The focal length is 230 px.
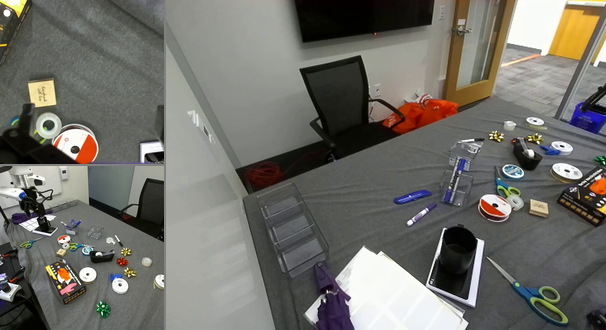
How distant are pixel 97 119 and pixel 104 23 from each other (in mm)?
199

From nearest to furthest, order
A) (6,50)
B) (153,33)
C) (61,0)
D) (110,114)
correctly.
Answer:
(6,50)
(61,0)
(153,33)
(110,114)

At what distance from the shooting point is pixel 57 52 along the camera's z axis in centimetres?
44.2

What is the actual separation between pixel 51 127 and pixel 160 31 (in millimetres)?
283

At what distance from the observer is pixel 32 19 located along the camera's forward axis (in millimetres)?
419

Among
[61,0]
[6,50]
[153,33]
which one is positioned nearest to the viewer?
[6,50]

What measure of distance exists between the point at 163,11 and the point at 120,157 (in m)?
0.317

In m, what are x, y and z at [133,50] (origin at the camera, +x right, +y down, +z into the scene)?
(0.100, -0.062, 0.464)

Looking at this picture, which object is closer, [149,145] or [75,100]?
[75,100]

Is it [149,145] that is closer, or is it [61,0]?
[61,0]

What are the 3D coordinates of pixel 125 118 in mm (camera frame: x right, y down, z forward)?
(93, 80, 502)

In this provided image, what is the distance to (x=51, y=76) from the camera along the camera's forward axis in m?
0.453

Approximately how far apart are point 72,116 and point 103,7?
22.5cm

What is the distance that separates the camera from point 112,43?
1.490 feet

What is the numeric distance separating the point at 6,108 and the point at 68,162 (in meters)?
0.401

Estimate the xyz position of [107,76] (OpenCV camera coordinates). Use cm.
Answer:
(5.1, -1.0, 47.1)

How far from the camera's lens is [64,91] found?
0.465 m

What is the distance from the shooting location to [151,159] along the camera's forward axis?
523 mm

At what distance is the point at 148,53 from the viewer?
470 millimetres

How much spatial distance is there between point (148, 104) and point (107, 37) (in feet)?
0.557

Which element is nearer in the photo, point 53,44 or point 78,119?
point 53,44

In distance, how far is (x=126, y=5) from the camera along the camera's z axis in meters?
0.419

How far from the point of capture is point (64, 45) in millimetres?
441
